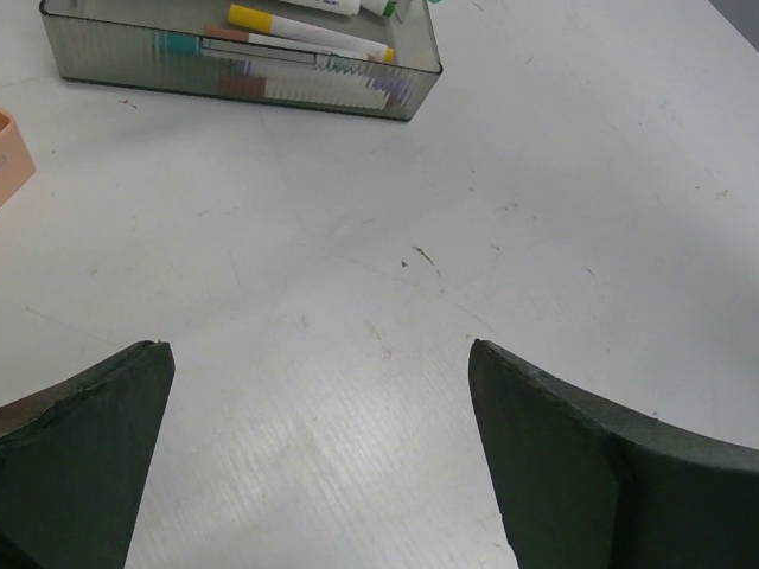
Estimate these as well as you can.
The approach-axis offset between the TCP and the marker at (268, 24) is 29.7 centimetres.
The horizontal offset in the image from the tool tip to the marker at (268, 24) is 3.9 centimetres to the left.
